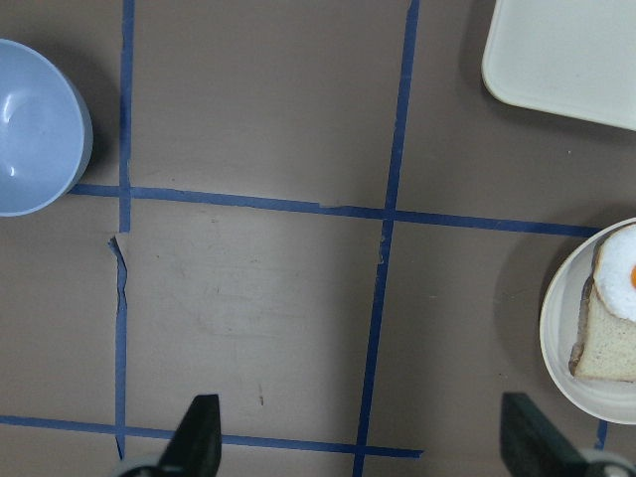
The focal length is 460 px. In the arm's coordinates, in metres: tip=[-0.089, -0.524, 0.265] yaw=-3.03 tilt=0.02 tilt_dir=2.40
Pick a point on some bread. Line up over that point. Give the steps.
Bread: pixel (603, 350)
Spot straight below the gripper: (332, 265)
Offset right in the picture ≈ 0.249 m
Offset up in the picture ≈ -0.083 m
Picture right, in the arm's axes = (cos(yaw), sin(yaw)) = (cos(-3.03), sin(-3.03)) = (-0.994, -0.111)
Picture up, in the arm's axes = (-sin(yaw), cos(yaw)) = (0.111, -0.994)
Move = offset right · picture right + offset up · picture up = 0.249 · (-0.994, -0.111) + (-0.083) · (0.111, -0.994) = (-0.257, 0.055) m
Goal = tip + move = (-0.089, -0.524) + (-0.257, 0.055) = (-0.346, -0.469) m
Distance to move = √((-0.257)² + 0.055²) = 0.263 m
Already lined up (within 0.02 m)? 0.263 ≥ 0.02, so no
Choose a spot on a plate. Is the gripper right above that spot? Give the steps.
Plate: pixel (606, 399)
Spot straight below the gripper: (332, 265)
Offset right in the picture ≈ 0.260 m
Offset up in the picture ≈ -0.136 m
Picture right, in the arm's axes = (cos(yaw), sin(yaw)) = (cos(-3.03), sin(-3.03)) = (-0.994, -0.111)
Picture up, in the arm's axes = (-sin(yaw), cos(yaw)) = (0.111, -0.994)
Move = offset right · picture right + offset up · picture up = 0.260 · (-0.994, -0.111) + (-0.136) · (0.111, -0.994) = (-0.274, 0.106) m
Goal = tip + move = (-0.089, -0.524) + (-0.274, 0.106) = (-0.363, -0.418) m
Distance to move = √((-0.274)² + 0.106²) = 0.294 m
Lined up (within 0.02 m)? 0.294 ≥ 0.02, so no
